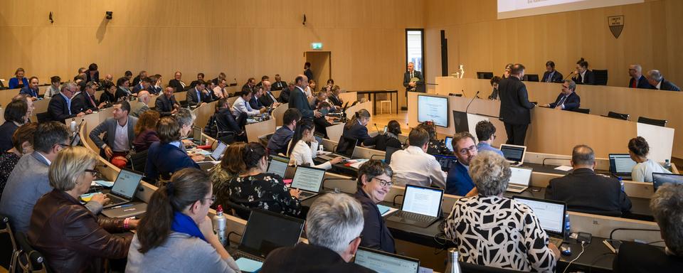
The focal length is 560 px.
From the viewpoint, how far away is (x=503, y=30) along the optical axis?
49.3 feet

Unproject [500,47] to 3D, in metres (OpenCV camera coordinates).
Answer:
(4.32, -2.41, 15.22)

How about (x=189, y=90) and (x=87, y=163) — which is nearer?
(x=87, y=163)

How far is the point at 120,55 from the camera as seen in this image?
631 inches

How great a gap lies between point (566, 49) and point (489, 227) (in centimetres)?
1150

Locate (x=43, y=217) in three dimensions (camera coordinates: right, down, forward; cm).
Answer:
(-164, 45, 309)

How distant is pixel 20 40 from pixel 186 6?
179 inches

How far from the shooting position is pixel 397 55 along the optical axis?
18.8m

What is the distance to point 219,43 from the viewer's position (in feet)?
55.5

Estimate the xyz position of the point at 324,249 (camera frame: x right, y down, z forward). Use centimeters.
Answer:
(-7, 42, 209)

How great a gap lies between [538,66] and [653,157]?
24.7ft

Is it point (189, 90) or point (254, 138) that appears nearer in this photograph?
point (254, 138)

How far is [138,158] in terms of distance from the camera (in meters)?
5.80

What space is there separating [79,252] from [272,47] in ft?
48.9

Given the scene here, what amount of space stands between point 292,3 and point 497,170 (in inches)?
606

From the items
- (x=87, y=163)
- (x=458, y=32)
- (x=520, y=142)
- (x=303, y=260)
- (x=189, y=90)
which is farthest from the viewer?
(x=458, y=32)

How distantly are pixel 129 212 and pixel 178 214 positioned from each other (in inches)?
71.9

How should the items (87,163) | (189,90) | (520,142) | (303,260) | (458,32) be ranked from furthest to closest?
(458,32) → (189,90) → (520,142) → (87,163) → (303,260)

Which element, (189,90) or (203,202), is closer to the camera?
(203,202)

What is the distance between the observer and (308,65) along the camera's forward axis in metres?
17.5

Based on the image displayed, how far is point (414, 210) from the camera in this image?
4.14 m

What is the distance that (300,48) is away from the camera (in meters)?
17.8

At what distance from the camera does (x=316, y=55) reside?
18656 millimetres
